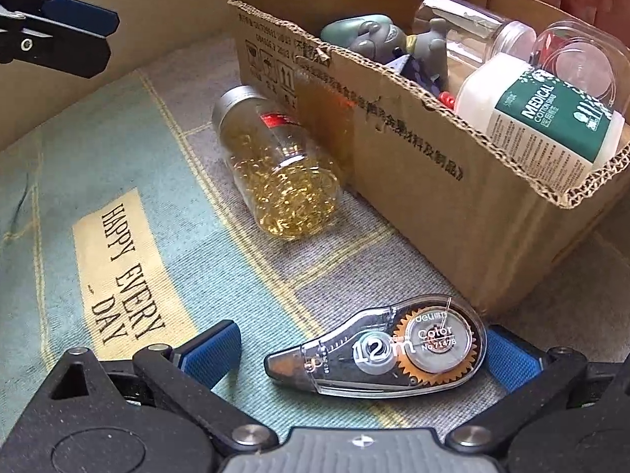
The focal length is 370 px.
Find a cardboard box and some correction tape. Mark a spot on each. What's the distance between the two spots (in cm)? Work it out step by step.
Cardboard box: at (475, 197), depth ~ 12.1 cm
Correction tape: at (383, 360), depth ~ 11.8 cm
Offset in the image plane ~ 6.2 cm
Depth offset = 12.1 - 11.8 = 0.3 cm
Straight-line distance = sqrt(offset in the image plane**2 + depth offset**2) = sqrt(6.2**2 + 0.3**2) = 6.2 cm
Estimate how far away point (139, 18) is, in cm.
30.3
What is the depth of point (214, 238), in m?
0.18
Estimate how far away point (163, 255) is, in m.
0.18
